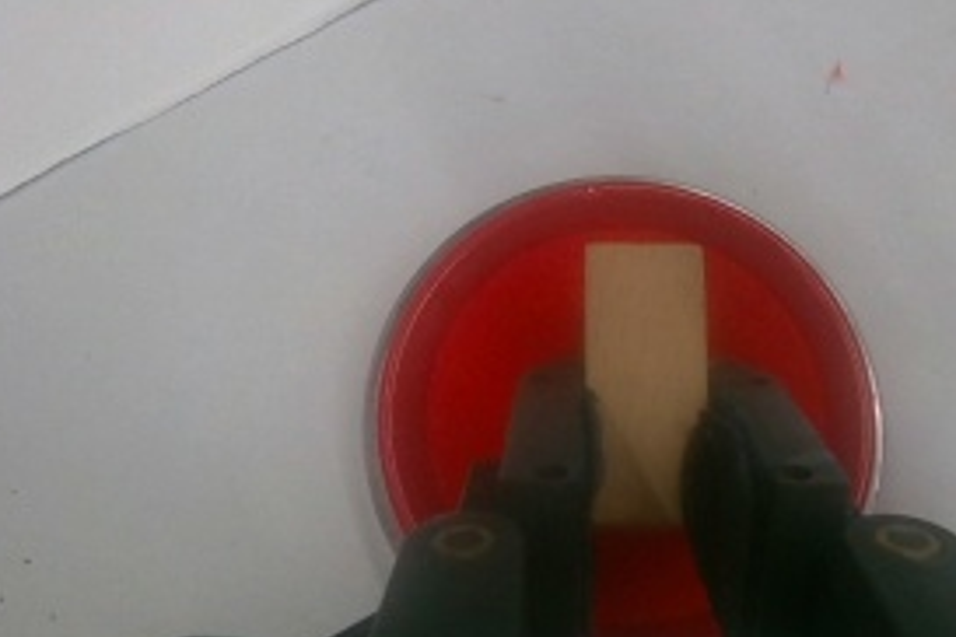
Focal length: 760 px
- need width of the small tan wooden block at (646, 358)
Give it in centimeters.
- 1.4 centimeters
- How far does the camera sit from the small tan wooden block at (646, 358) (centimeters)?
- Looks like 9.3 centimeters.
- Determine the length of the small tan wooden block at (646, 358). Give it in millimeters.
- Around 35 millimeters long.
